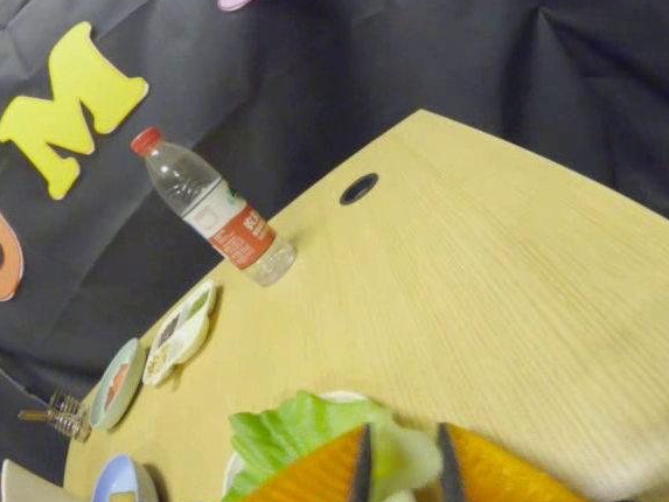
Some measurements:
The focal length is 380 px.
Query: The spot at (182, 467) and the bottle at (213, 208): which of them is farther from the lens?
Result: The bottle at (213, 208).
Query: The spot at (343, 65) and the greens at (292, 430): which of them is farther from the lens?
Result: The spot at (343, 65).
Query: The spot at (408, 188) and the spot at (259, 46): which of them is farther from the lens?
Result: The spot at (259, 46).
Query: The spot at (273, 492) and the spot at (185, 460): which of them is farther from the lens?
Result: The spot at (185, 460).
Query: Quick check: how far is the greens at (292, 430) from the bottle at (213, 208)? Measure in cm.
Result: Straight line: 28 centimetres.
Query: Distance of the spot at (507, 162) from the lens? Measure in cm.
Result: Maybe 28 centimetres.
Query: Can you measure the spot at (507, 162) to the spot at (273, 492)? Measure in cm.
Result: I get 30 centimetres.
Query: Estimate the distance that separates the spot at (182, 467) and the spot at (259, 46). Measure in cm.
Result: Best guess: 74 centimetres.
